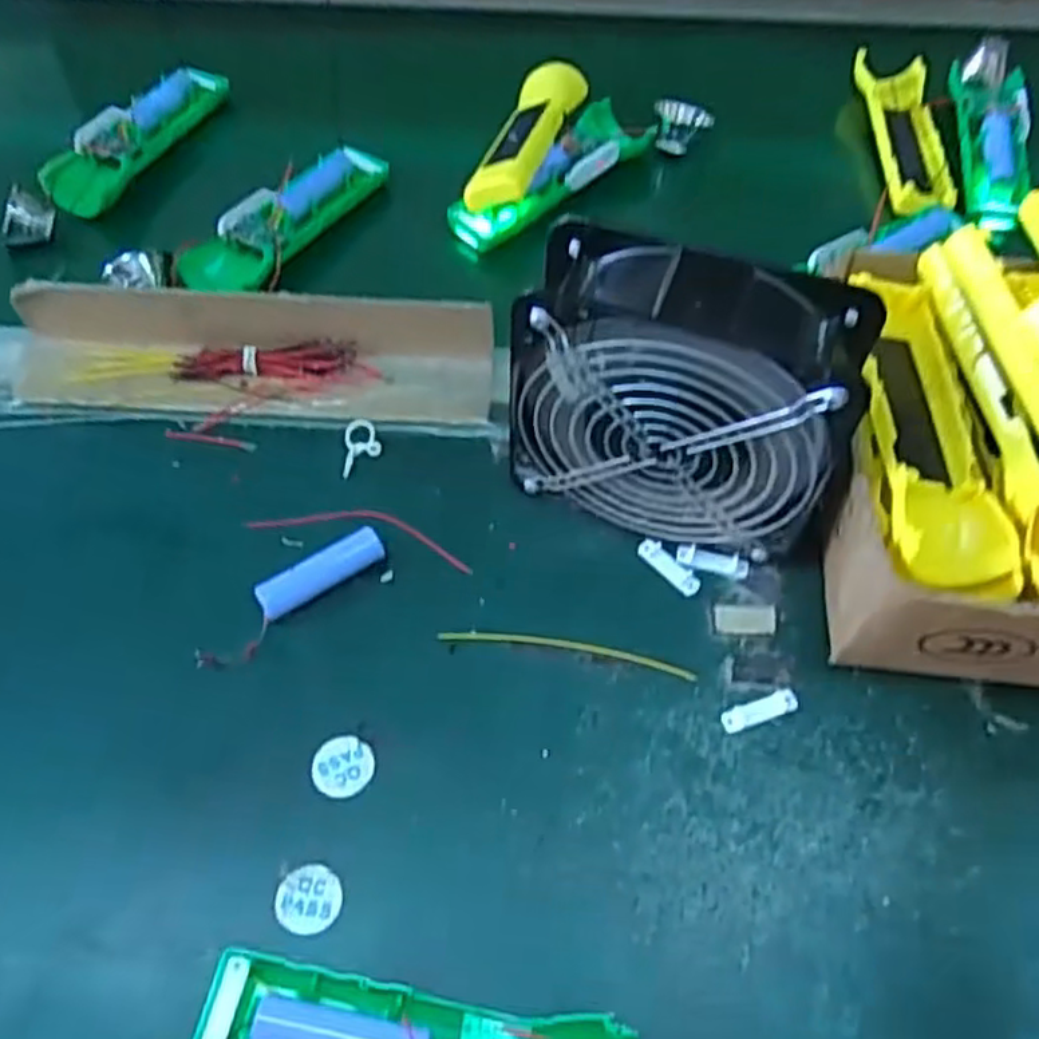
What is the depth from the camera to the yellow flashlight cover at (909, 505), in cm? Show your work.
Edges: (861, 273), (990, 600)
True span parallel to the image plane ≈ 16.3 cm
Span in pixels = √((990 - 861)² + (600 - 273)²) = 352 px
Focal length ≈ 900 px
Depth = focal length · true span / span in pixels = 900 · 16.3 / 352 = 41.7 cm
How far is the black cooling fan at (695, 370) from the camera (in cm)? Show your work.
Edges: (511, 318), (868, 403)
True span parallel to the image plane ≈ 17.5 cm
Span in pixels = √((868 - 511)² + (403 - 318)²) = 367 px
Depth = focal length · true span / span in pixels = 900 · 17.5 / 367 = 42.9 cm
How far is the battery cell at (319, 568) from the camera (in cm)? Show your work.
Edges: (259, 607), (381, 540)
True span parallel to the image plane ≈ 7.0 cm
Span in pixels = √((381 - 259)² + (607 - 540)²) = 139 px
Depth = focal length · true span / span in pixels = 900 · 7.0 / 139 = 45.3 cm
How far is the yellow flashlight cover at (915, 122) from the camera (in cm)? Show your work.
Edges: (863, 47), (906, 216)
True span parallel to the image plane ≈ 12.8 cm
Span in pixels = √((906 - 863)² + (216 - 47)²) = 174 px
Depth = focal length · true span / span in pixels = 900 · 12.8 / 174 = 66.2 cm
